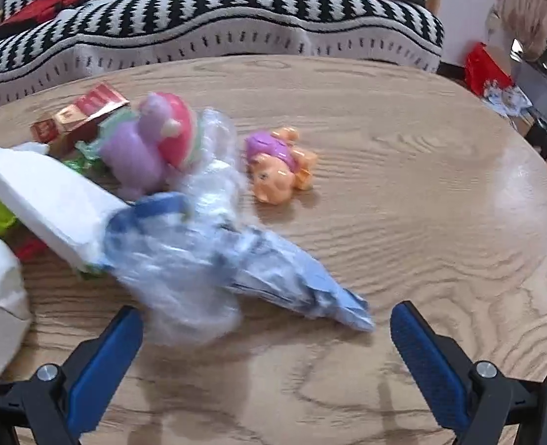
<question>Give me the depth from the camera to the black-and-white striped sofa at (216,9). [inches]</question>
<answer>22.9 inches.</answer>
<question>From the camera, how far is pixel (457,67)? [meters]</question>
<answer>1.554 meters.</answer>
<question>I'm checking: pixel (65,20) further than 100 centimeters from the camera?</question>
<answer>Nope.</answer>
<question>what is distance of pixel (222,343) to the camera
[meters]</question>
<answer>0.136 meters.</answer>
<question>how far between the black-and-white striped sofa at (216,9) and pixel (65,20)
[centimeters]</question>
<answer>43.4 centimeters.</answer>
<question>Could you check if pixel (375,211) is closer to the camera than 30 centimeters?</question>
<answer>Yep.</answer>
